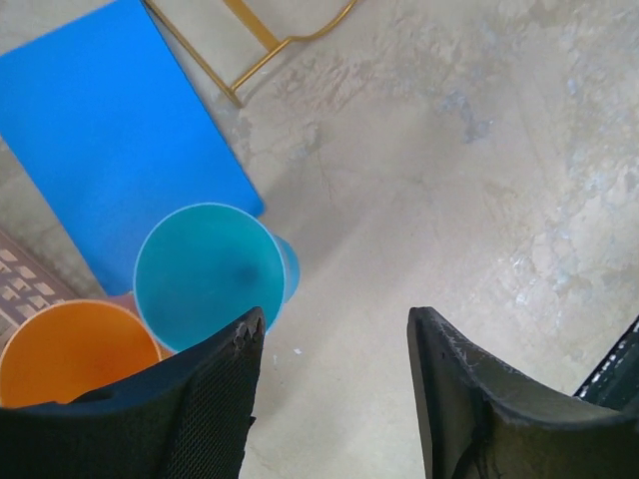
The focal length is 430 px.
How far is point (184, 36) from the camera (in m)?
0.394
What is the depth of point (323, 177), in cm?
40.3
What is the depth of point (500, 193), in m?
0.419
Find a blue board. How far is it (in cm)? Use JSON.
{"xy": [86, 97], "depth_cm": 37.2}
